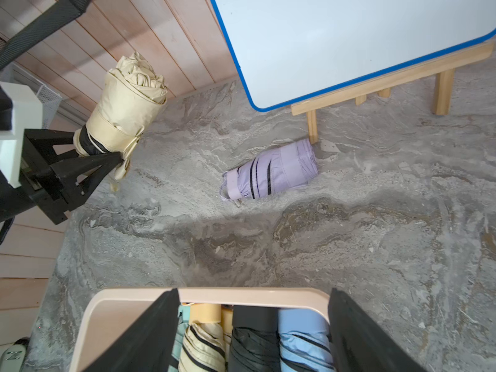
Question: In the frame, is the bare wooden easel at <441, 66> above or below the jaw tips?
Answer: Above.

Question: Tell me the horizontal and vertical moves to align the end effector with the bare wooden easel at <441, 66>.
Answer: Right 8.6 inches / up 3.7 inches.

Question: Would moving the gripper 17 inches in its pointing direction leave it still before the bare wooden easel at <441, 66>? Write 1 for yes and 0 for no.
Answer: 0

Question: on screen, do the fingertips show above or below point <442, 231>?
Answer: Below.

